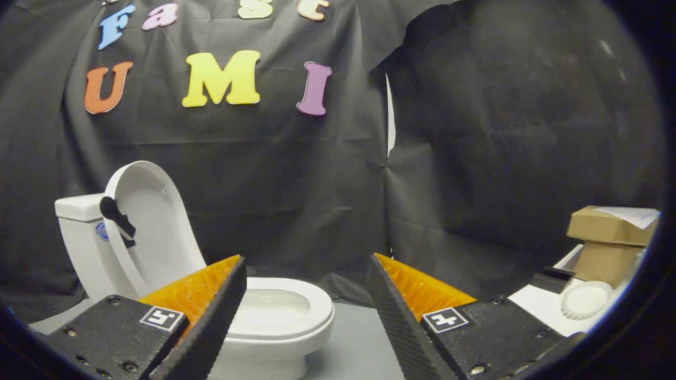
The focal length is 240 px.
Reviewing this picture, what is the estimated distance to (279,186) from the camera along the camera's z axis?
3.884 ft

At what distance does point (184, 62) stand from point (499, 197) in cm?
147.2

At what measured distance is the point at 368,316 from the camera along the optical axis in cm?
105.8

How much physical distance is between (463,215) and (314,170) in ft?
2.505

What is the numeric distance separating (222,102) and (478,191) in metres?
1.141

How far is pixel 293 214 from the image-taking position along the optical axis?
1.238m

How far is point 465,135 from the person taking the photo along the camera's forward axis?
0.655 meters

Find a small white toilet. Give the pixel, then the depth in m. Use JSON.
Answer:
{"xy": [276, 333], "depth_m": 0.422}

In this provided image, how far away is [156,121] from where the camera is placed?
0.883 meters

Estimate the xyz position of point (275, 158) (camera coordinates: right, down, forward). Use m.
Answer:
(-0.306, -0.176, 1.141)

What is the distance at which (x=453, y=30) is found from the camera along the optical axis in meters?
0.523

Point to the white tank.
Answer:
[78, 233]

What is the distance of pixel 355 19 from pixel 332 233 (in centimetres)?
141.4

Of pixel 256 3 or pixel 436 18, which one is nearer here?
pixel 436 18

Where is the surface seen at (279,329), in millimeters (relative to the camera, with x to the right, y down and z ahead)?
(-118, 367, 443)

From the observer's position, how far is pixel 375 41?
0.896 meters

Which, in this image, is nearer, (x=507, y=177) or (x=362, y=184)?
(x=507, y=177)

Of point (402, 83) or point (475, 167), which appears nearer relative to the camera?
point (475, 167)

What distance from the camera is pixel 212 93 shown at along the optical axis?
37.21 inches
